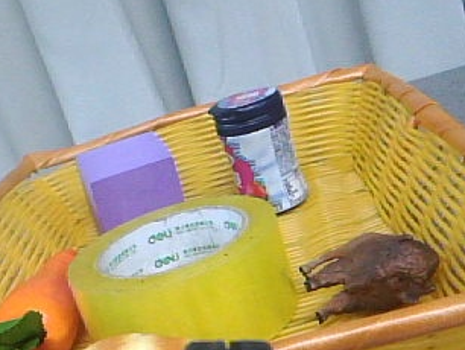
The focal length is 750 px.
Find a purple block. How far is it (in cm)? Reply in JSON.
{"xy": [131, 180], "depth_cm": 48.2}
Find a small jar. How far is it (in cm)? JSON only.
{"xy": [259, 145], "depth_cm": 47.7}
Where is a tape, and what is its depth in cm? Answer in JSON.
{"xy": [186, 267], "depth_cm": 34.4}
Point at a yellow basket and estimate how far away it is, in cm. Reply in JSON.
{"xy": [458, 306], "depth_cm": 21.5}
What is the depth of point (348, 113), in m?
0.556
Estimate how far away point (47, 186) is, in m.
0.554
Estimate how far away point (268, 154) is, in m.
0.480
